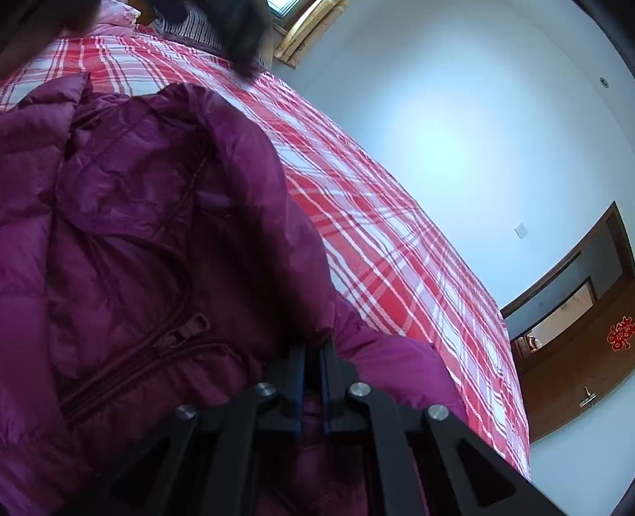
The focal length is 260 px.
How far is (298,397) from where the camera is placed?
70 mm

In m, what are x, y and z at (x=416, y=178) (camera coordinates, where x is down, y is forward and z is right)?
(-0.576, 1.672, 0.704)

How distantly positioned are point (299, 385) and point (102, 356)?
0.222ft

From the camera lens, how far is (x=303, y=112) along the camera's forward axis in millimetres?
679

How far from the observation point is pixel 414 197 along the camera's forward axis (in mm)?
1714

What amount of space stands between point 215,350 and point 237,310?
2.1cm

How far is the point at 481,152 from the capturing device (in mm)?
1408

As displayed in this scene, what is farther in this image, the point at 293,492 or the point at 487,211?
the point at 487,211

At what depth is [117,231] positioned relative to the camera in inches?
3.20

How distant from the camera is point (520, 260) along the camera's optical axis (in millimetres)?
1465

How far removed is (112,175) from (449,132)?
1.920 meters

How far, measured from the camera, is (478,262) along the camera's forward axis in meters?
1.626

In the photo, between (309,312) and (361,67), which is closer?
(309,312)

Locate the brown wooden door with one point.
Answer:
(583, 367)

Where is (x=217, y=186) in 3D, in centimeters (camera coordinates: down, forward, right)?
(-3.5, 11.2, -4.7)

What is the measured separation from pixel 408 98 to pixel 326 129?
4.254 ft

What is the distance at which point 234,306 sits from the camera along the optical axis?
103 mm

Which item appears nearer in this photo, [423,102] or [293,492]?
[293,492]
